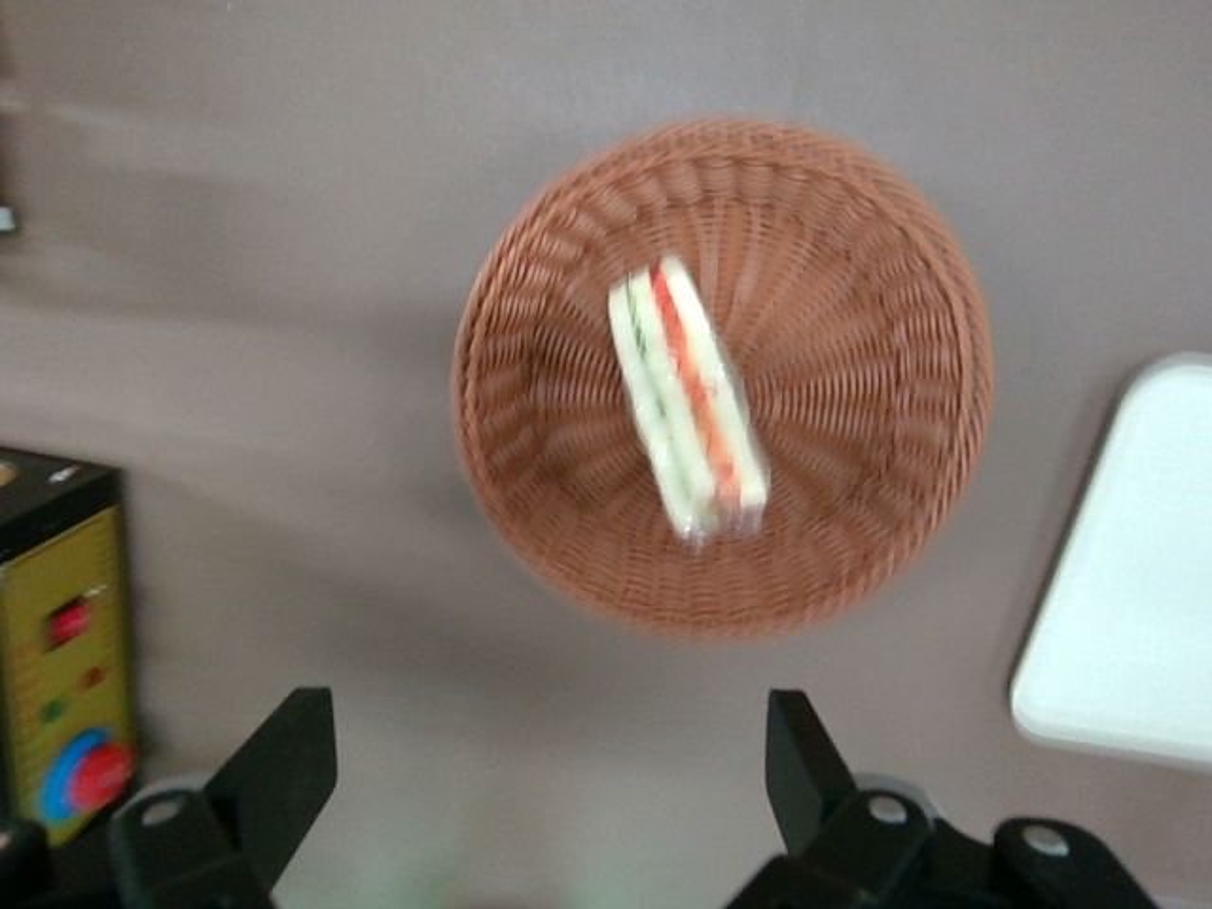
If the sandwich were moved slightly leftward in the frame, would it get farther from the red button near (103,775) in the image? Return JSON.
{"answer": "no"}
Suppose the gripper picks items starting from the bottom of the frame and working up. Which of the sandwich or the red button near (103,775) does it pick second? Return JSON.
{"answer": "the sandwich"}
Which edge should a side-to-side scan start from, left or right, if the sandwich is meant to come ahead of the red button near (103,775)? Return JSON.
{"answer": "right"}
Would the cream rectangular tray near (1135,569) be cut away before the middle if you cropped the photo bit by bit from its right side? Return JSON.
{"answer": "yes"}
Would the right arm have the shorter reach to the cream rectangular tray near (1135,569), if arms stood at the photo's left and right edges? Return JSON.
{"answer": "yes"}
If the robot must push one through a tight opening, which is the safer choice, the round reddish-brown wicker basket near (851,379) or the sandwich? Return JSON.
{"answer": "the sandwich"}
